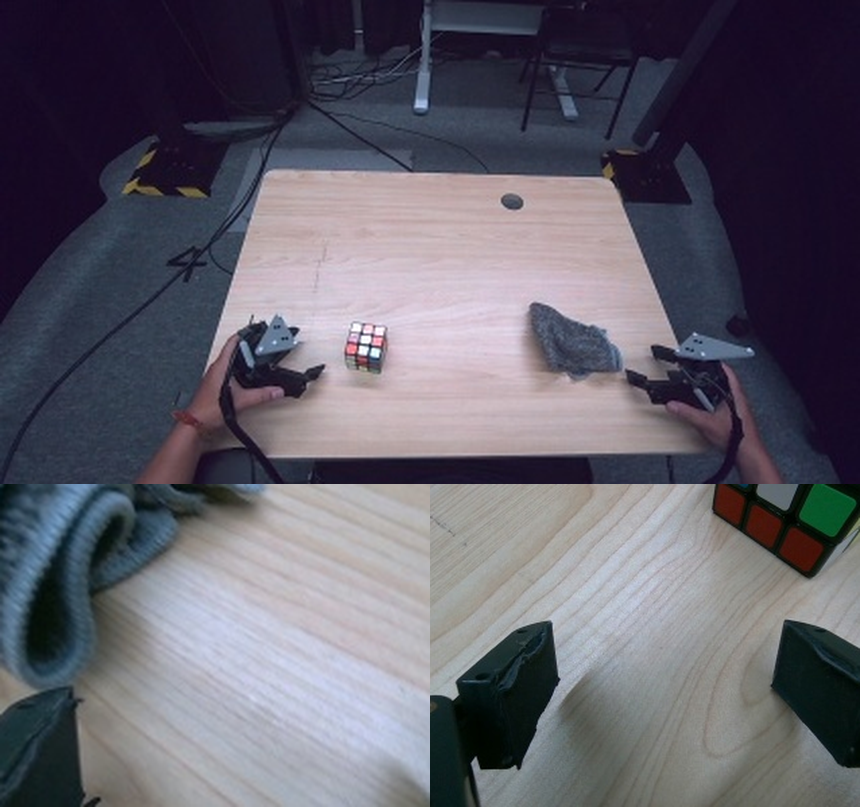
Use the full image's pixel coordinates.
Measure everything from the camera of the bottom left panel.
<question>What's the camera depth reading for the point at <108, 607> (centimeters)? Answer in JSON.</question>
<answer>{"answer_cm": 13.2}</answer>
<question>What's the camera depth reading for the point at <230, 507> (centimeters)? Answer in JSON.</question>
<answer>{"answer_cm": 15.1}</answer>
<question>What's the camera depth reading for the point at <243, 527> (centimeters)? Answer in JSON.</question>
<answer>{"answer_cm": 14.7}</answer>
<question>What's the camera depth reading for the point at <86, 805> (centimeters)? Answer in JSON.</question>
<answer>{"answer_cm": 10.5}</answer>
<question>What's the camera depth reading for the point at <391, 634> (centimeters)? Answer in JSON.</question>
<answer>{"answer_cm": 12.9}</answer>
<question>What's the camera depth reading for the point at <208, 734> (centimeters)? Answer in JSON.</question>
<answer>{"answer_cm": 11.4}</answer>
